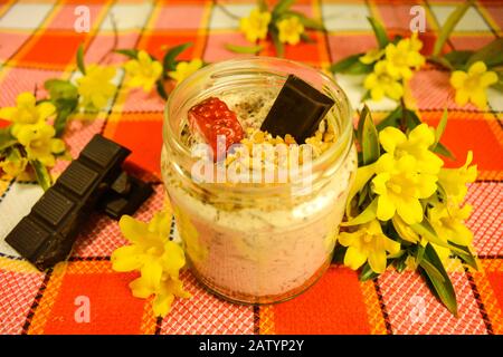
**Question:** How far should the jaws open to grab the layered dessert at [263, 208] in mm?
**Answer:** roughly 67 millimetres

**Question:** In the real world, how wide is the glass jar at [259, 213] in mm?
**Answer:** roughly 68 millimetres

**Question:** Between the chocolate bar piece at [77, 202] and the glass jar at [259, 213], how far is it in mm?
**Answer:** roughly 94 millimetres

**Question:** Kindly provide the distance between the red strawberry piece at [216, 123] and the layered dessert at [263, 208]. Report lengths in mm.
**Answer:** roughly 40 millimetres

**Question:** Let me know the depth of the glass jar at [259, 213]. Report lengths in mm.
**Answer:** roughly 237 millimetres

